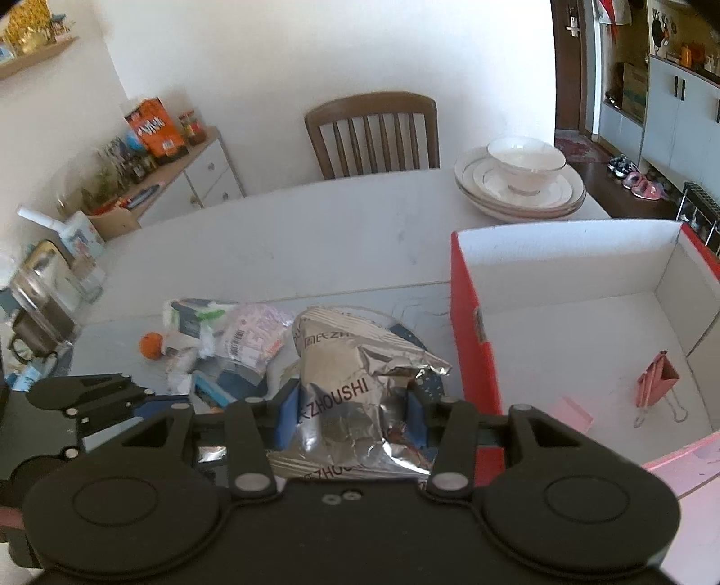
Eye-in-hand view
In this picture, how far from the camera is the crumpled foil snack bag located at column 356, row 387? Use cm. about 12.1 cm
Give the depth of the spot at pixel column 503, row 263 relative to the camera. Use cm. about 28.1 cm
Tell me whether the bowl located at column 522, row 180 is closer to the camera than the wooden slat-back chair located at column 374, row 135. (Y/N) Y
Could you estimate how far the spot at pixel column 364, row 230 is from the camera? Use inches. about 18.6 in
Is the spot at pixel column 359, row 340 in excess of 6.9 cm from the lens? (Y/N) Y
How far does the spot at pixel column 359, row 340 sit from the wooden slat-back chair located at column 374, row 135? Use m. about 1.117 m
